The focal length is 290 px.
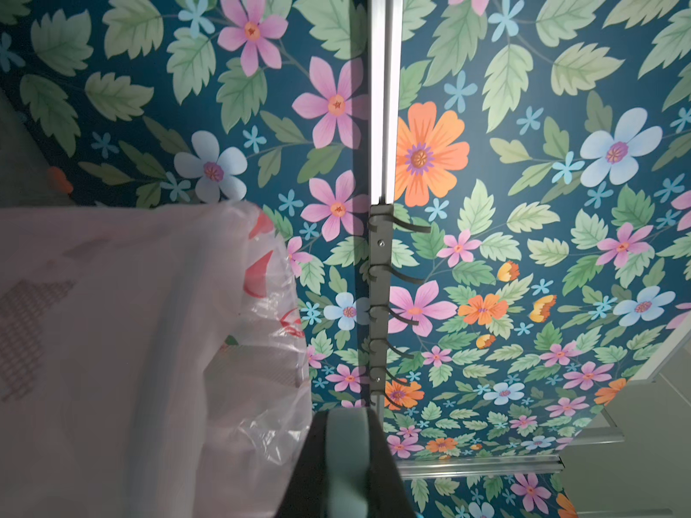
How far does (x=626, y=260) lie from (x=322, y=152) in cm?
48.3

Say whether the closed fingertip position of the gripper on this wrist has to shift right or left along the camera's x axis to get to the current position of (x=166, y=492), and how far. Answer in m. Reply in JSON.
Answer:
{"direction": "left", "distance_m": 0.054}

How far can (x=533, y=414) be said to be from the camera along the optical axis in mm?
697

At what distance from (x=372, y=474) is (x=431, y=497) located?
0.97 meters

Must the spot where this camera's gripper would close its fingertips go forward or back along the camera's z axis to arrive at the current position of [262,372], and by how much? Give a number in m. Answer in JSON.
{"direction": "forward", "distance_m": 0.219}

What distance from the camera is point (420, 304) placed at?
503 mm

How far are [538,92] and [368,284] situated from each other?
0.32m

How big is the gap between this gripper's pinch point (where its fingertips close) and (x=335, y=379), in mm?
570

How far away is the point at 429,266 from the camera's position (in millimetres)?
457

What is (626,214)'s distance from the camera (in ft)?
1.30

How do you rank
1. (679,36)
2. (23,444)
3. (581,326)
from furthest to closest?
1. (581,326)
2. (679,36)
3. (23,444)

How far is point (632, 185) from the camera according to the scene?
374mm

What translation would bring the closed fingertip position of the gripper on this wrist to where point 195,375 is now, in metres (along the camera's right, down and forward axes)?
(-0.052, -0.014, 0.008)

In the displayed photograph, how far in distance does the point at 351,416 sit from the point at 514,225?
0.42 m

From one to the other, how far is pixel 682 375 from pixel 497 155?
6.504ft

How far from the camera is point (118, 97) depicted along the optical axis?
0.32 m

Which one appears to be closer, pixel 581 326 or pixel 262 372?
pixel 262 372

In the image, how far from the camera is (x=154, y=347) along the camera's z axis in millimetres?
101

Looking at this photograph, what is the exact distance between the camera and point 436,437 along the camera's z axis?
0.77 meters

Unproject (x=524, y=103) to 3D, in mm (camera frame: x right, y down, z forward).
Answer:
(203, -165, 328)

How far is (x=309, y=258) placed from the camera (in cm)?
45.7

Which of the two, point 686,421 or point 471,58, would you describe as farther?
point 686,421

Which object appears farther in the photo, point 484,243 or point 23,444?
point 484,243

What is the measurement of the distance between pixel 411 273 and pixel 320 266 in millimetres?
148

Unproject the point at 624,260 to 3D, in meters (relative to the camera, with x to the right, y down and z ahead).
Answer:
(0.427, 0.002, 0.438)

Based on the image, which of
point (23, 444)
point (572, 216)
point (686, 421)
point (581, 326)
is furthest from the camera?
point (686, 421)

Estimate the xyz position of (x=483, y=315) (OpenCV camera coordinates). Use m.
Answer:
(0.247, 0.095, 0.512)
